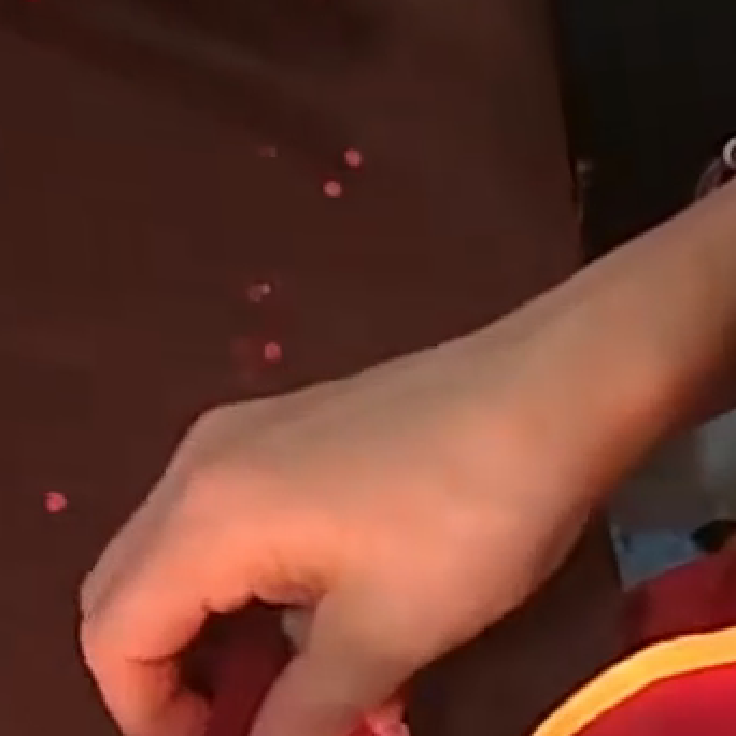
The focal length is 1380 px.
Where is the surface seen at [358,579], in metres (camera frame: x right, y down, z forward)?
(-0.002, 0.039, 0.251)

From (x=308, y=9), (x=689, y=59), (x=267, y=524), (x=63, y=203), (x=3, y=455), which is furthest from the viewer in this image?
(x=689, y=59)

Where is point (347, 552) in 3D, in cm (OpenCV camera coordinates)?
(-0.4, 3.3, 24.9)

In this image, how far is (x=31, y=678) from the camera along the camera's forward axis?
0.34 m

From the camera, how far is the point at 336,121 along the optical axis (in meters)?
0.42

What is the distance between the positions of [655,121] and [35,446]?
1.320 ft

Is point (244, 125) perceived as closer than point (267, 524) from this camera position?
No

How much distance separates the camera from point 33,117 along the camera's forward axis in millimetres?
407

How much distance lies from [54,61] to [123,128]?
0.03 metres

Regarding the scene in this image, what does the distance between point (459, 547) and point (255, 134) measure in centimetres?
19.3

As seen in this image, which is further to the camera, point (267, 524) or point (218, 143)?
point (218, 143)

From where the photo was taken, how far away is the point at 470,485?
0.820 ft

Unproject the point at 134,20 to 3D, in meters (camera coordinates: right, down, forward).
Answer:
(-0.071, -0.104, 0.425)

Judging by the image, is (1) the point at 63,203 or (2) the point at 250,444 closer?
(2) the point at 250,444

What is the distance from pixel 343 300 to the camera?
0.39 m

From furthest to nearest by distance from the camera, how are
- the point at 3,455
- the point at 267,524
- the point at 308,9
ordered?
the point at 308,9, the point at 3,455, the point at 267,524

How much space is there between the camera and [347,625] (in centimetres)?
25.4

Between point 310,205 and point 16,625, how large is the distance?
0.473 ft

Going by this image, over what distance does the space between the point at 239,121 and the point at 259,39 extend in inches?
1.18

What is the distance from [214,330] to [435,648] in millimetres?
148

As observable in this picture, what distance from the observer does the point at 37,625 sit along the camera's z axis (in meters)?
0.34

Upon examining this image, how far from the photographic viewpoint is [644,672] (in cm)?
22.2

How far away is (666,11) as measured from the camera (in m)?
0.63
